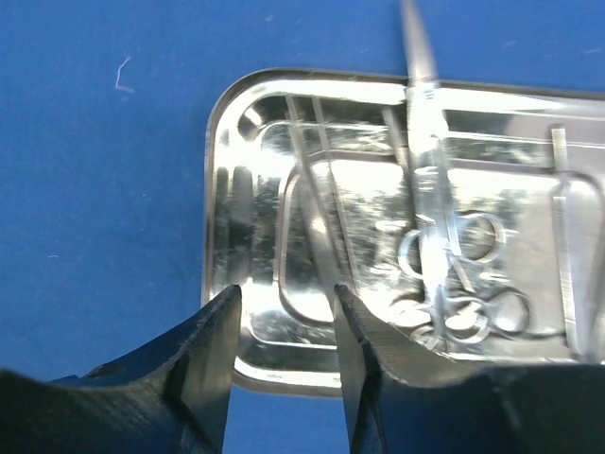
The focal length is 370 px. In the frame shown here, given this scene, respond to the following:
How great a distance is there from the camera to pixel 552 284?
198 mm

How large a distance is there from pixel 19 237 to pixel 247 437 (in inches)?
6.62

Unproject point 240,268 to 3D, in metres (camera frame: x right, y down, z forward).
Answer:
(-0.036, 0.020, 0.197)

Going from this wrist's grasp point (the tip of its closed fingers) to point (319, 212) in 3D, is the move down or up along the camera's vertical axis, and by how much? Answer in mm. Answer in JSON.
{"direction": "up", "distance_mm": 34}

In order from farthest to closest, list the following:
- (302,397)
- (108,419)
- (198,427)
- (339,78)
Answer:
(302,397)
(339,78)
(198,427)
(108,419)

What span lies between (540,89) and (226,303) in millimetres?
182

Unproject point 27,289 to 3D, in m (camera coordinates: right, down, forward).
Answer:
(-0.154, 0.033, 0.200)

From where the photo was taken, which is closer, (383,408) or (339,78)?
(383,408)

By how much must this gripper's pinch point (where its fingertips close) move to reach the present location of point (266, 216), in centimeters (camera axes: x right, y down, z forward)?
(-1.4, -3.2, 4.5)

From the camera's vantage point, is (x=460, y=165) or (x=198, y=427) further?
(x=460, y=165)

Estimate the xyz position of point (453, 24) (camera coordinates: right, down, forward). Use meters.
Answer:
(0.071, -0.101, 0.179)

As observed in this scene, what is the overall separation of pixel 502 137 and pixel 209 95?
15.0cm

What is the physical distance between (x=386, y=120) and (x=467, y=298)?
4.09 inches

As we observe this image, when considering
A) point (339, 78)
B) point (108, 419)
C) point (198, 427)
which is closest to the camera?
point (108, 419)

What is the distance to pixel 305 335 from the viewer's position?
20.3 cm

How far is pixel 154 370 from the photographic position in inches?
2.82

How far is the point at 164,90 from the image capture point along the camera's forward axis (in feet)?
0.602

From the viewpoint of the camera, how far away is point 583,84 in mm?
182

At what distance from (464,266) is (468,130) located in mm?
70

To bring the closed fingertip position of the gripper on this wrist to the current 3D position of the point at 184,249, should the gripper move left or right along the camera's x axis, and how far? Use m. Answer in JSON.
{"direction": "left", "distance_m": 0.058}

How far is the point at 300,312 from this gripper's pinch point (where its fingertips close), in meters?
0.057

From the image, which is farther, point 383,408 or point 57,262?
point 57,262

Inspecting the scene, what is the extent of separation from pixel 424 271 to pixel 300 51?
0.423ft

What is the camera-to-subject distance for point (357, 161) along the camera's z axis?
0.619ft

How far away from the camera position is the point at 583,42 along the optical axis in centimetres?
18.0

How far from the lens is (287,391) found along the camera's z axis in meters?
0.207

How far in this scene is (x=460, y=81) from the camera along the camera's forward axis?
0.594ft
